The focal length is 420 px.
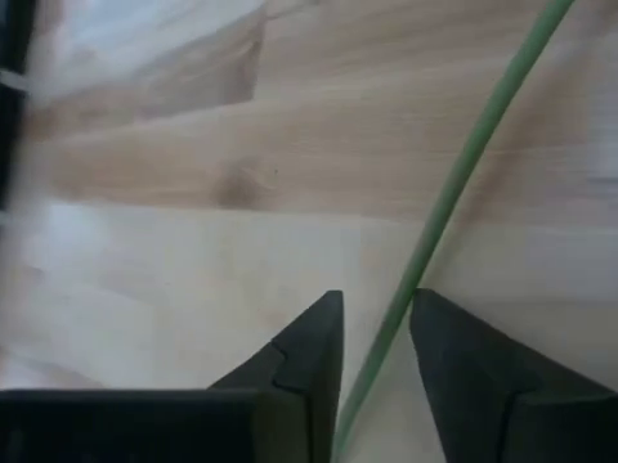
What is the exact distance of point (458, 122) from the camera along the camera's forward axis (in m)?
0.08

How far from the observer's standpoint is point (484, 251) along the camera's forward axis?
0.08 m

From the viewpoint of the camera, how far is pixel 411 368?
0.08m

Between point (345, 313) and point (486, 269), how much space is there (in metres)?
0.03

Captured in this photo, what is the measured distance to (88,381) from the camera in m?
0.16

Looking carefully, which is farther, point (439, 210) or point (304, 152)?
point (304, 152)

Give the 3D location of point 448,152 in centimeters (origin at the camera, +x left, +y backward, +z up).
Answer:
(-2.9, -8.4, 1.6)

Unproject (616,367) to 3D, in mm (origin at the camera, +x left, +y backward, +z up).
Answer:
(-50, -63, -22)

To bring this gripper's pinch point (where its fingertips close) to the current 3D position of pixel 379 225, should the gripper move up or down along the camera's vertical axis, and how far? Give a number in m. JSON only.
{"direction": "up", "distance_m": 0.020}

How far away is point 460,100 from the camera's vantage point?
0.08 meters

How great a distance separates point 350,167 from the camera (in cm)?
9.9

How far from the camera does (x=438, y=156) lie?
8.6 cm

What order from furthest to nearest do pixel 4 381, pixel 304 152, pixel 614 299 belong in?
pixel 4 381
pixel 304 152
pixel 614 299

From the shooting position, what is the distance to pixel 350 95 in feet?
0.33

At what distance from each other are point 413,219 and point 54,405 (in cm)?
7.0

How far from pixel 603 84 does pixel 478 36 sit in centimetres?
2.6

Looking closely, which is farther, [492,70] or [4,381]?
[4,381]

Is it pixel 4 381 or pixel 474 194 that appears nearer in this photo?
pixel 474 194

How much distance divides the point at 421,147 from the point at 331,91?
0.03m

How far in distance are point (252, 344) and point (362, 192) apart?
0.160ft

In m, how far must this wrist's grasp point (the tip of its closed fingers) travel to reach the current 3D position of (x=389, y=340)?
0.02

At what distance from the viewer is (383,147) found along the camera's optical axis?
9.4 centimetres

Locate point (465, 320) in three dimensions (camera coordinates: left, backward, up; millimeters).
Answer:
(-27, -69, -15)

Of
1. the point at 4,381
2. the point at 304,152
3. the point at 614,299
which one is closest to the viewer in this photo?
the point at 614,299

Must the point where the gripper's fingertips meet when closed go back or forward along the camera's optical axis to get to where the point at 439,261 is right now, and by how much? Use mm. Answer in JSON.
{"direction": "back", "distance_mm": 25}

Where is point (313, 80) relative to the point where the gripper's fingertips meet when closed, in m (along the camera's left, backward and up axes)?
(0.018, -0.001, 0.058)
